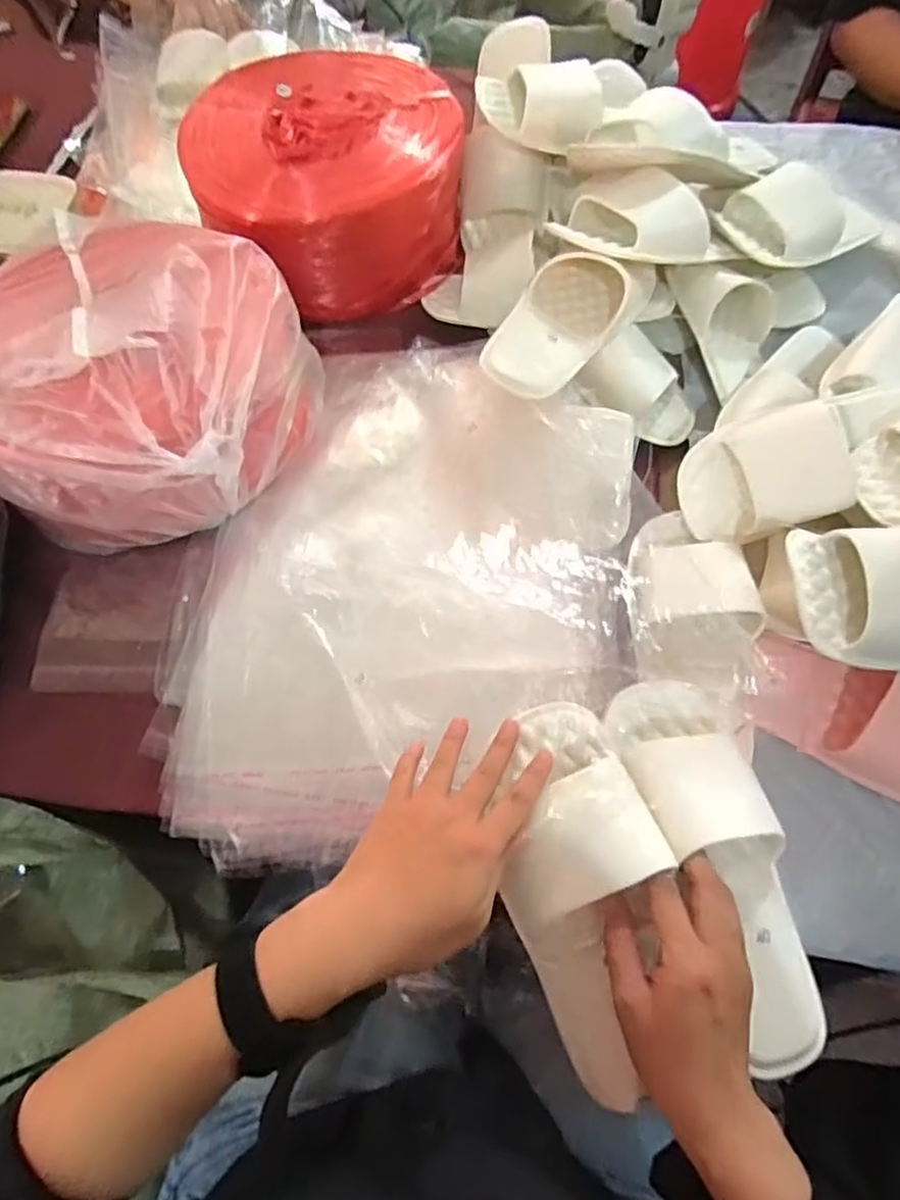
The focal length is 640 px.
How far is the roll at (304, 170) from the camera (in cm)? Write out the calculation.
Edges: (177, 154), (463, 154)
Real size parallel to the image plane ~ 30.0 cm
Size in pixels = 463 - 177 = 286 px
Depth = focal length * real size / size in pixels = 640 * 30.0 / 286 = 67.1 cm
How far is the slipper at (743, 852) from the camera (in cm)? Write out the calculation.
Edges: (651, 682), (813, 1062)
Real size parallel to the image plane ~ 26.6 cm
Size in pixels = sqrt((813 - 651)**2 + (1062 - 682)**2) = 413 px
Depth = focal length * real size / size in pixels = 640 * 26.6 / 413 = 41.2 cm
